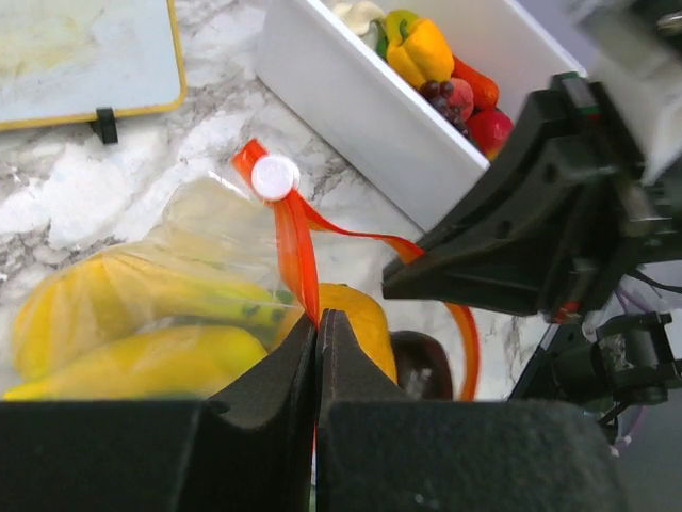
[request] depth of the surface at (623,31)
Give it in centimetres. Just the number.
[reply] 13.4
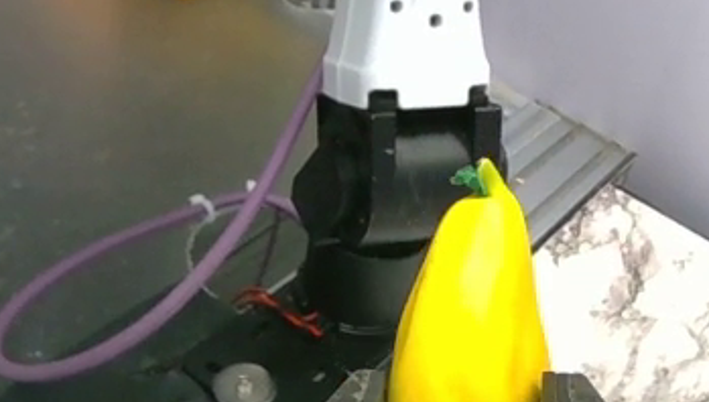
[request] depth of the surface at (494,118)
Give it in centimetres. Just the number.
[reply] 39.6
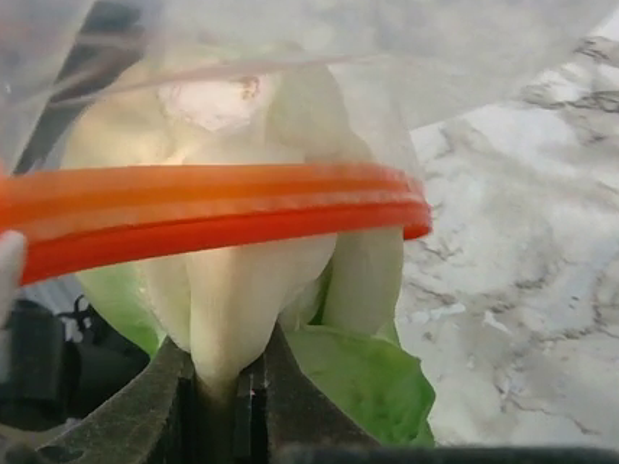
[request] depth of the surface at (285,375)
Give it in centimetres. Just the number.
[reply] 10.3
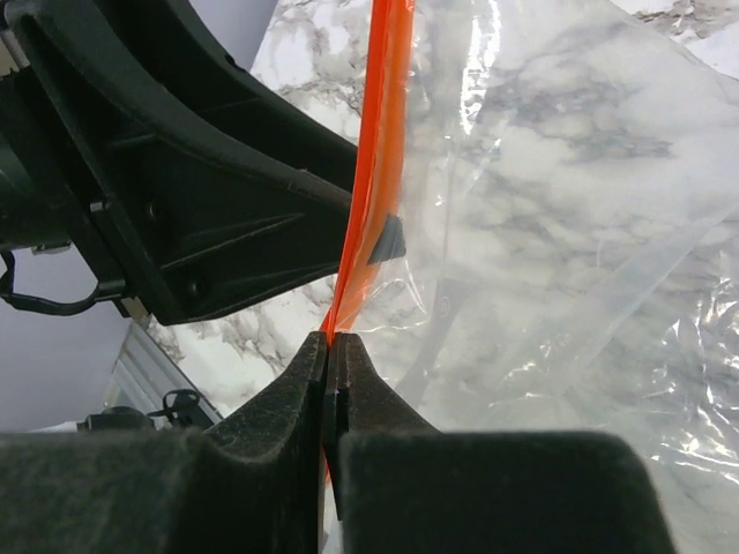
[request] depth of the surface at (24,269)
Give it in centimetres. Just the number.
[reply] 61.5
